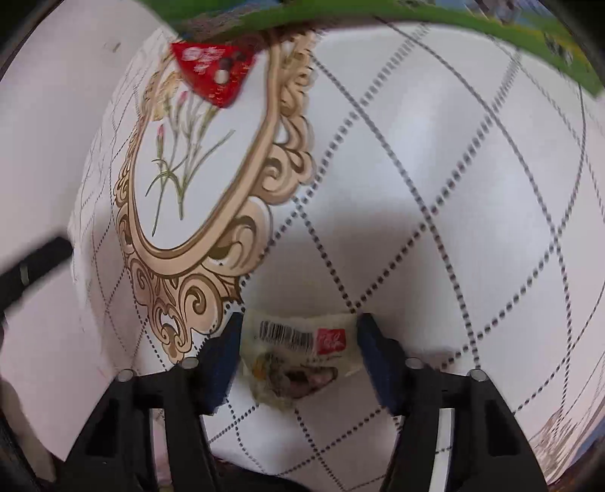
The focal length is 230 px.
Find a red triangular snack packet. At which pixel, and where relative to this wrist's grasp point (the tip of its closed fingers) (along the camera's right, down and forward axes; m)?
[213,72], offset (-0.064, -0.170, -0.010)

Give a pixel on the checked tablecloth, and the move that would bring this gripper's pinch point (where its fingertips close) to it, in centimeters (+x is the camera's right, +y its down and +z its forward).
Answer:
[434,170], offset (6.0, -7.6, -4.1)

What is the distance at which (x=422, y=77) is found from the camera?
0.276 feet

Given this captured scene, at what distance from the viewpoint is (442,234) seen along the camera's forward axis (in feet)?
0.29

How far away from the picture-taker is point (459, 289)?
0.09 m

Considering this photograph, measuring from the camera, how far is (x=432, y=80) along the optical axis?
8.2cm

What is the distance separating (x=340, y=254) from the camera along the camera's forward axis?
11.2 centimetres

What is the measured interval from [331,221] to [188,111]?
15.5 cm

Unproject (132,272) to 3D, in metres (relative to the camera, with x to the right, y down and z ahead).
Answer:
(-0.162, 0.014, 0.182)

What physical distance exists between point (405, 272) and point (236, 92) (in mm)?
159

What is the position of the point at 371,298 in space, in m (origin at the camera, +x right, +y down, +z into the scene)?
(0.033, 0.019, 0.105)

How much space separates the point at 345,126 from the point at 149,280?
18.9 cm

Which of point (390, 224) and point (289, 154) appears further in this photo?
point (289, 154)

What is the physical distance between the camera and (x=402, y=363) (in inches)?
2.78

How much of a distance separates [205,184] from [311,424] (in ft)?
0.57

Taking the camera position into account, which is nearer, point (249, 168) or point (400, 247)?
point (400, 247)

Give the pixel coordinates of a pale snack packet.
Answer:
(298, 352)

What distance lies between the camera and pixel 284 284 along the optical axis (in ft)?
0.41

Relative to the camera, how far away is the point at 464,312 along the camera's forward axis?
0.09 meters
